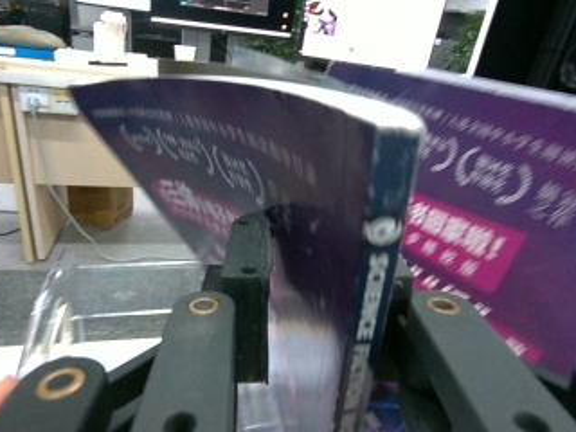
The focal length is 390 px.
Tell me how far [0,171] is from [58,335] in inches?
57.02

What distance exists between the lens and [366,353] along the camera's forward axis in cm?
7.3

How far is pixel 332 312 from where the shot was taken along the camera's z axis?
77mm

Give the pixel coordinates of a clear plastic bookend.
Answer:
[62, 305]

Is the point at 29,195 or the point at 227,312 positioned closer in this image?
the point at 227,312

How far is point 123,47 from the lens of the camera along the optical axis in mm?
1545

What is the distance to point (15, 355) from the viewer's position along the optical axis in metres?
0.312

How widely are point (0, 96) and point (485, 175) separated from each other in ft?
4.858

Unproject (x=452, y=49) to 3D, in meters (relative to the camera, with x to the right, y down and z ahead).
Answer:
(1.514, -1.535, 3.671)

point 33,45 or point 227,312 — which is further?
point 33,45

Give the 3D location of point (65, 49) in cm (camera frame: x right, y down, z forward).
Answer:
(-87.2, -65.4, 147.9)

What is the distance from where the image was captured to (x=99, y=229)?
176.6cm

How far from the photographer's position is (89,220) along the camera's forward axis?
5.753 ft

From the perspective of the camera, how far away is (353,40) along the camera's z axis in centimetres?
172.5

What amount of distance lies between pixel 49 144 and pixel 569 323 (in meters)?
1.523

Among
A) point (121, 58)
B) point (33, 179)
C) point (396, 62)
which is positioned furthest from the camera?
point (396, 62)

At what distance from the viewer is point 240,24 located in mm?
1623

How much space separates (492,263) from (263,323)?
0.092 meters
